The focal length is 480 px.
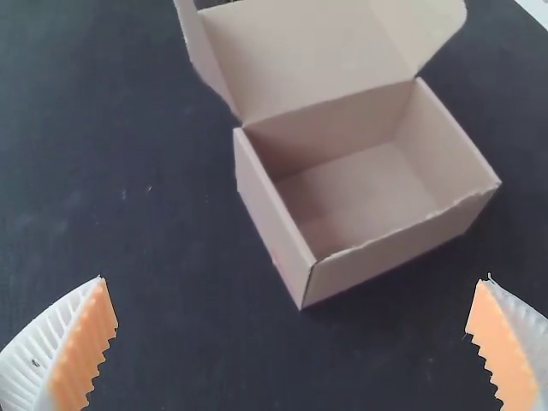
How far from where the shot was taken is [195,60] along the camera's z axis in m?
0.300

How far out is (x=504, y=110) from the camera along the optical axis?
0.522 metres

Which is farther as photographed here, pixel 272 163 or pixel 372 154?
pixel 372 154

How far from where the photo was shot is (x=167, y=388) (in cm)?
33.1

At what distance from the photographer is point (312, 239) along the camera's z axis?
15.95 inches

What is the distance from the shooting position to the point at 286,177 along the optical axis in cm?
43.6

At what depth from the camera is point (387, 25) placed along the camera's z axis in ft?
1.292

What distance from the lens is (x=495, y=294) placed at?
0.115m

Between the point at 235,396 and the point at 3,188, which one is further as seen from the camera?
the point at 3,188

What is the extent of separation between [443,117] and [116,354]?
1.093 ft

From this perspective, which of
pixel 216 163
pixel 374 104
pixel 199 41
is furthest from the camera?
pixel 216 163

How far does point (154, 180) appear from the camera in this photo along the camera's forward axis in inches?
16.86

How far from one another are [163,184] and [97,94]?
16.2cm

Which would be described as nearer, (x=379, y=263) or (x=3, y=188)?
(x=379, y=263)

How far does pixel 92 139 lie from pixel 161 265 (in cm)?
17.0

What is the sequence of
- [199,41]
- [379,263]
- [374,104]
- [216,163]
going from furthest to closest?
[216,163], [374,104], [379,263], [199,41]

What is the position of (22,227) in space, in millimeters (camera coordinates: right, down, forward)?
(-267, 13, 389)

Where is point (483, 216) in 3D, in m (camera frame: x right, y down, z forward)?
(0.187, 0.002, 0.437)

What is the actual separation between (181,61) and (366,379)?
1.313 feet

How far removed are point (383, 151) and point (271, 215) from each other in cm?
16.9

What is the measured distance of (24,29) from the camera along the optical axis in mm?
555

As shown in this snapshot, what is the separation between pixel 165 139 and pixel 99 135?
76 millimetres

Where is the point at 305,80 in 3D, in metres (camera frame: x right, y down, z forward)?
(0.008, -0.107, 0.365)
